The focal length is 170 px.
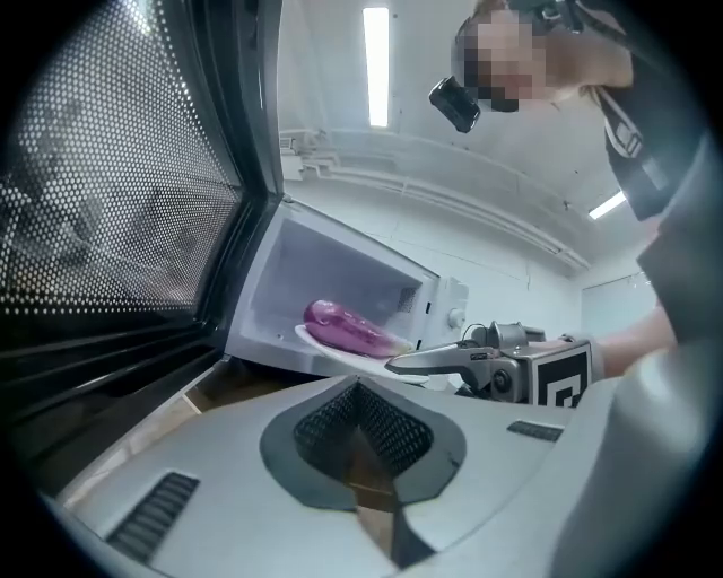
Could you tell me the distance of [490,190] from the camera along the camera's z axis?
2080mm

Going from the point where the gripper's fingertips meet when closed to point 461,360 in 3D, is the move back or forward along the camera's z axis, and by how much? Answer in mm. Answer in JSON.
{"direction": "forward", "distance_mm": 41}

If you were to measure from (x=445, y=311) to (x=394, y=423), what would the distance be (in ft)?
0.974

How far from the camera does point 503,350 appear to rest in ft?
0.424

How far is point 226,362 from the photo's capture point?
17.7 centimetres

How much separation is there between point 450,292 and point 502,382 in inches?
9.16

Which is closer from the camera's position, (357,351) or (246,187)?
(246,187)

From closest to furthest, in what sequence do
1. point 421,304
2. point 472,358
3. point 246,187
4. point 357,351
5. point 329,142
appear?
point 246,187
point 472,358
point 357,351
point 421,304
point 329,142

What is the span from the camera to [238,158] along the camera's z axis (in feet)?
0.299

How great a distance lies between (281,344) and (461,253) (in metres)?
2.782

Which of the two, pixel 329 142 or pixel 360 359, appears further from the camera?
pixel 329 142

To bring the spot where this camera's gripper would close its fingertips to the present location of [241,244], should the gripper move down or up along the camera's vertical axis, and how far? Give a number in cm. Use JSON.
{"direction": "up", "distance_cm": 10.2}

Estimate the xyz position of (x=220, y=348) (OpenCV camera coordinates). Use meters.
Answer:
(-0.167, 0.069, 0.161)

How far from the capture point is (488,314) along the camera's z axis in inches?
85.19

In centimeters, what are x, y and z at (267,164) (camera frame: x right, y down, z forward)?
(-8.8, -11.6, 12.5)

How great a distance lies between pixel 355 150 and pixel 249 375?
119.80 inches

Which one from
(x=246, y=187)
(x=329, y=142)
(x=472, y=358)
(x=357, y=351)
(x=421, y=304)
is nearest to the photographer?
(x=246, y=187)

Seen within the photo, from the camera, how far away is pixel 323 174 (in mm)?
2374

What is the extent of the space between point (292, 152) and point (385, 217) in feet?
6.007

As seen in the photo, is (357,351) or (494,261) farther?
(494,261)

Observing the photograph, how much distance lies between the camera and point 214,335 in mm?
142

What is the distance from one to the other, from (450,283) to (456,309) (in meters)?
0.055

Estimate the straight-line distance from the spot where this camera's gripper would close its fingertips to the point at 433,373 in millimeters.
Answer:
90

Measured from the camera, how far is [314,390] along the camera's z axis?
0.274 ft

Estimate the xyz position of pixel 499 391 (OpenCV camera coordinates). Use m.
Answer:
(0.123, 0.091, 0.115)

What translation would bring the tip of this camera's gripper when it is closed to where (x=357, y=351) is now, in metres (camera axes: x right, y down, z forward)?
(-0.014, 0.018, 0.078)

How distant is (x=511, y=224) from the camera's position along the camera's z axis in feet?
6.452
